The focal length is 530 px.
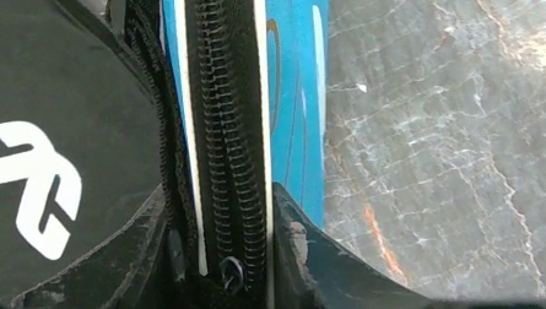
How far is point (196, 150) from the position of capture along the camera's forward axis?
115 mm

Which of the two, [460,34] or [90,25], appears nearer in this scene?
[460,34]

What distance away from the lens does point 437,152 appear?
33.1 centimetres

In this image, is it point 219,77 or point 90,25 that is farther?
point 90,25

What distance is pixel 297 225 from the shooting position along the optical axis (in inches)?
4.28

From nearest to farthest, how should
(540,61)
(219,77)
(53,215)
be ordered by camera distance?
(219,77) → (540,61) → (53,215)

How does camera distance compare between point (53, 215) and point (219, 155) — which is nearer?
point (219, 155)

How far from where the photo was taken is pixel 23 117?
0.35 meters

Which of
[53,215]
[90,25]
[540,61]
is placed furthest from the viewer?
[53,215]

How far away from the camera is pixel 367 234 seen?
361mm

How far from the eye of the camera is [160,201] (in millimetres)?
123

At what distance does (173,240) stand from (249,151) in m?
0.03

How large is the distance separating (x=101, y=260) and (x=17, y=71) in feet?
0.99

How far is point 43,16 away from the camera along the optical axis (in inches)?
13.19

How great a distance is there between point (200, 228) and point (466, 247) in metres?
0.27

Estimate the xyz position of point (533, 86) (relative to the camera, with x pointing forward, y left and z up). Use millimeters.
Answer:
(305, -144, 38)

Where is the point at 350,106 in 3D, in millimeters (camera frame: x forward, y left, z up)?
(332, -47, 30)

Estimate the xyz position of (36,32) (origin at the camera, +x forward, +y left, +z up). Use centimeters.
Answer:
(33.7, 15.8, 8.1)

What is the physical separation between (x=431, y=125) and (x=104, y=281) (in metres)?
0.28

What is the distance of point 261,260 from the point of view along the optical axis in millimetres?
120

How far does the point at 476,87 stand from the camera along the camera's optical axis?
312 mm

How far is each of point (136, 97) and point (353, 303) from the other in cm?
29.7

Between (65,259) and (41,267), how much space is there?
2.3cm
